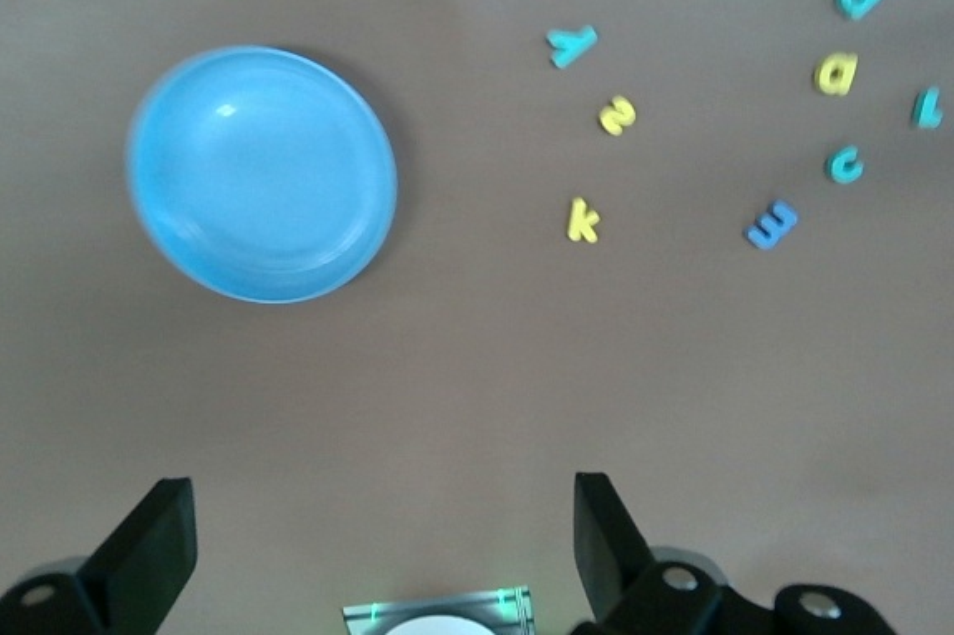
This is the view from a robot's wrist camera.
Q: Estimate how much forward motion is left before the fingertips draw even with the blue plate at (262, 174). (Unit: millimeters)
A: 345mm
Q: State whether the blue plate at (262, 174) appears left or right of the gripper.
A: left
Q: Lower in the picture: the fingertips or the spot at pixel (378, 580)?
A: the spot at pixel (378, 580)
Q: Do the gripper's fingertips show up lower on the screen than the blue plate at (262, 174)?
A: yes
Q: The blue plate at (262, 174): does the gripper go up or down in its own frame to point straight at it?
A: up
